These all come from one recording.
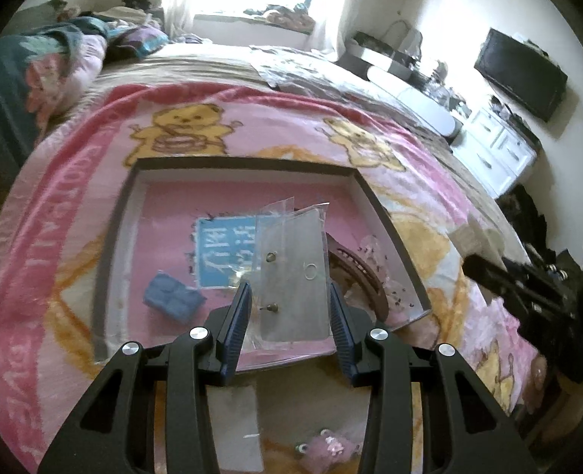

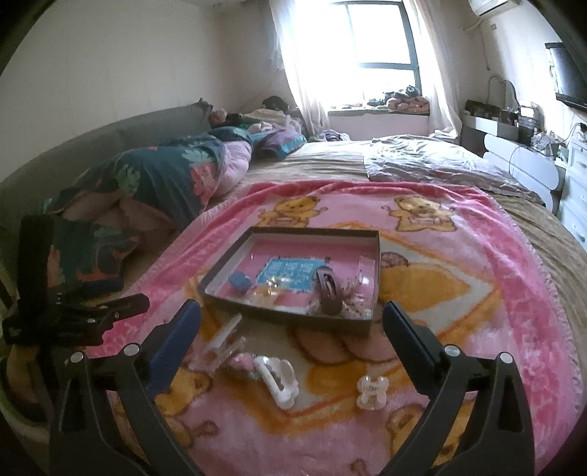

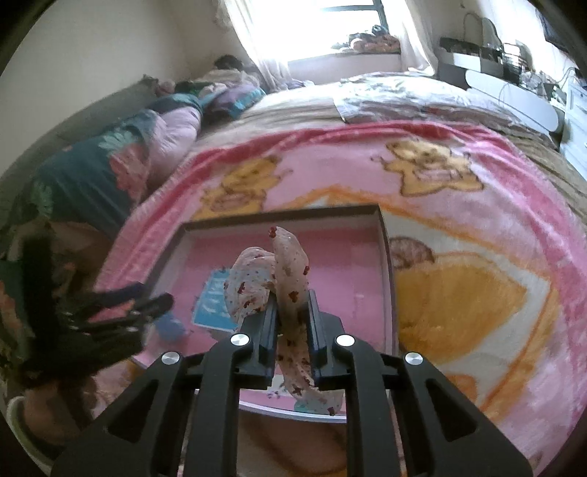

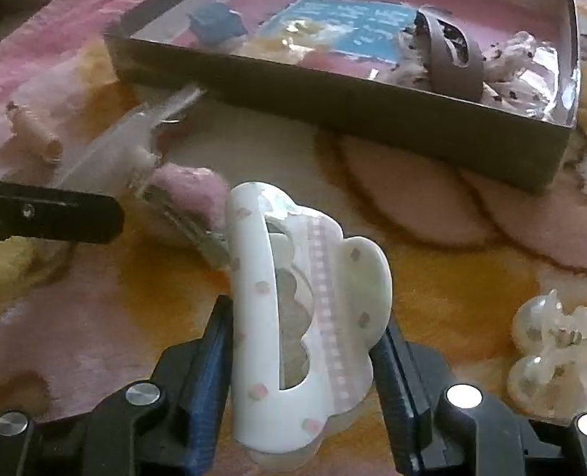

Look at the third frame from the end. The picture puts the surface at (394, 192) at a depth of 25.3 inches.
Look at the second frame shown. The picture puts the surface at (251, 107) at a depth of 99.7 inches.
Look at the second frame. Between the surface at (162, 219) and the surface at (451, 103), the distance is 112.0 inches.
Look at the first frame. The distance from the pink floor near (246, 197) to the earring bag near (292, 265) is 6.9 inches.
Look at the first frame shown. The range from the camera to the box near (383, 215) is 11.0 inches.
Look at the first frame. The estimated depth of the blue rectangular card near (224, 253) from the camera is 8.6 inches.
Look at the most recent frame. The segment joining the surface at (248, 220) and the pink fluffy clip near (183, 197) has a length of 2.6 inches.
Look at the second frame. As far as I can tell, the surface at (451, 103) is 66.4 inches from the camera.
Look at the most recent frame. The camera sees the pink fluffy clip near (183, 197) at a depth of 6.8 inches.
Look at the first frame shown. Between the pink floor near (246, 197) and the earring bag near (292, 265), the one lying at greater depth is the pink floor.
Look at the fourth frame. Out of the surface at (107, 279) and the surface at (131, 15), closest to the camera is the surface at (107, 279).
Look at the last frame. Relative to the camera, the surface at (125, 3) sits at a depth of 16.0 inches.
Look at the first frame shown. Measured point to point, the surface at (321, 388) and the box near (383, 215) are 8.3 inches apart.
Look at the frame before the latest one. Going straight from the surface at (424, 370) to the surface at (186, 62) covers 121.9 inches.
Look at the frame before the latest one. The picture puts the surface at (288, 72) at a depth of 78.1 inches.
